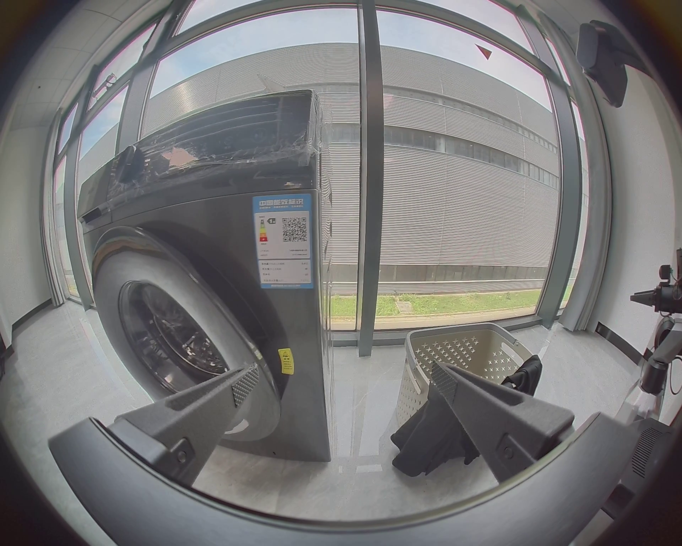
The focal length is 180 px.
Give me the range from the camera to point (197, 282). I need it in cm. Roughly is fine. 17 cm
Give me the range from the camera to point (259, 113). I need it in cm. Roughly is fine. 15 cm
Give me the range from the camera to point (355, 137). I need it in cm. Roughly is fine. 71 cm
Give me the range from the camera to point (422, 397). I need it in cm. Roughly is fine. 36 cm
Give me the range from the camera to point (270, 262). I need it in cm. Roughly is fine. 21 cm
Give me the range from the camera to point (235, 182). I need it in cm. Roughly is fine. 17 cm
